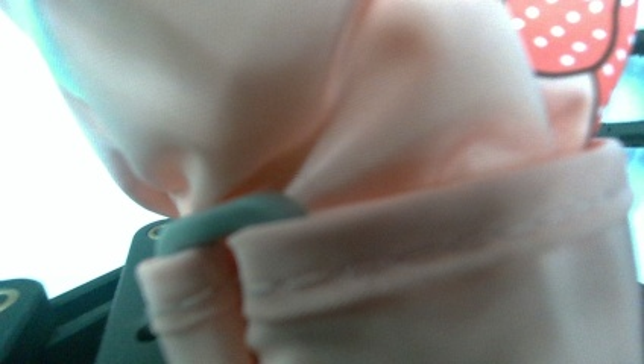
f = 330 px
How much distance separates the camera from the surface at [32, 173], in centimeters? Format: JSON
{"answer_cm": 23.9}
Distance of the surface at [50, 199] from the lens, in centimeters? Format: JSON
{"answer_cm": 23.6}
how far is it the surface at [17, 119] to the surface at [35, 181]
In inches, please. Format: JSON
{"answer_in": 2.1}
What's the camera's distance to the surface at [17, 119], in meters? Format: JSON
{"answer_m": 0.247}
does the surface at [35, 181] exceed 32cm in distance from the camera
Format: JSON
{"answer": false}
